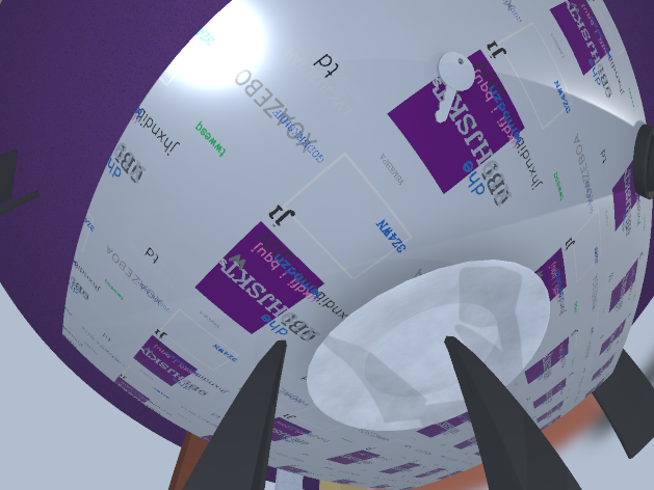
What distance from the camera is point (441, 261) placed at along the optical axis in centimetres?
16.9

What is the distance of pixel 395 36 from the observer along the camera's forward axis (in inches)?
4.23

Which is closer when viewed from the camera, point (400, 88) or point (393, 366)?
point (400, 88)

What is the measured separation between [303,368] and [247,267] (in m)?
0.12

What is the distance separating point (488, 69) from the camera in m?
0.11

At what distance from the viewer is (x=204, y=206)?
15.2cm

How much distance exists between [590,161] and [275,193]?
267 mm

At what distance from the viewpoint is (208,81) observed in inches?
4.64

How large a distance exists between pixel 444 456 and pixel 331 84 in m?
0.67

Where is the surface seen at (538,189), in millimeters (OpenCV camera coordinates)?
(160, -42, 143)

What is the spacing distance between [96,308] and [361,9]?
0.36m

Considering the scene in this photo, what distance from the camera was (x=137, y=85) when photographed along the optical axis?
2.648ft

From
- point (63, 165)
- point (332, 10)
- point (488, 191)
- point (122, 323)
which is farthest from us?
point (63, 165)

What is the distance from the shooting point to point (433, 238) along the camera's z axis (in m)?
0.16

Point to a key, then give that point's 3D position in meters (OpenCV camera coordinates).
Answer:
[452,80], at (0.074, -0.096, 0.115)

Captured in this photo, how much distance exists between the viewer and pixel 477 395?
0.08m

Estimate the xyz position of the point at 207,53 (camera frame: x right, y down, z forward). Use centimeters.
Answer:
(-7.1, -11.4, 11.0)

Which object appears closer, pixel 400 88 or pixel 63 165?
pixel 400 88

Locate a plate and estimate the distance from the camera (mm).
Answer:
(409,352), 204 mm
